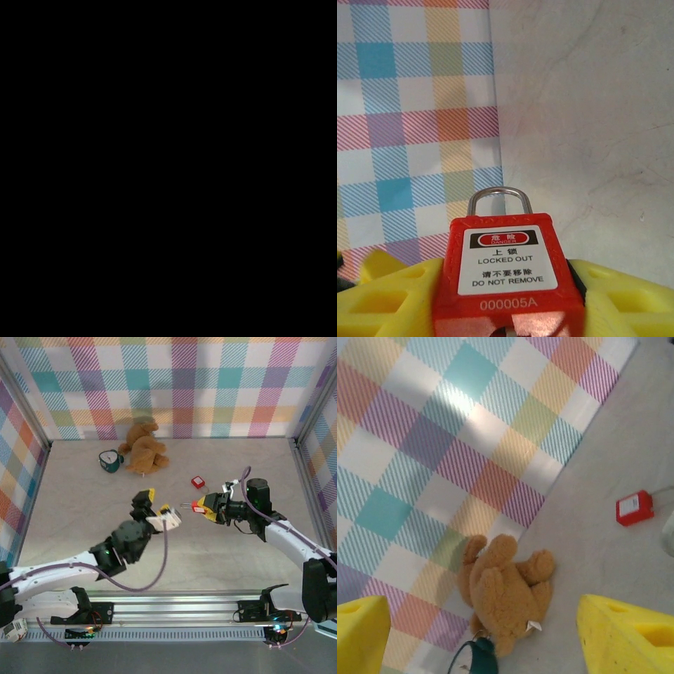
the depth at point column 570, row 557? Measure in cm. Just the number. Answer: 48.9
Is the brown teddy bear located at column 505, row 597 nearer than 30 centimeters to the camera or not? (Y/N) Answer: N
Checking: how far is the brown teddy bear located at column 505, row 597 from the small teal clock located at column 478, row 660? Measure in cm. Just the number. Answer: 13.8
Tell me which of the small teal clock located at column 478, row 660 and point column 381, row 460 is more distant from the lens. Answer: point column 381, row 460
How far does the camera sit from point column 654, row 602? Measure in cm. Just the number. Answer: 33.3
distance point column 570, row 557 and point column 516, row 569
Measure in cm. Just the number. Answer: 9.6
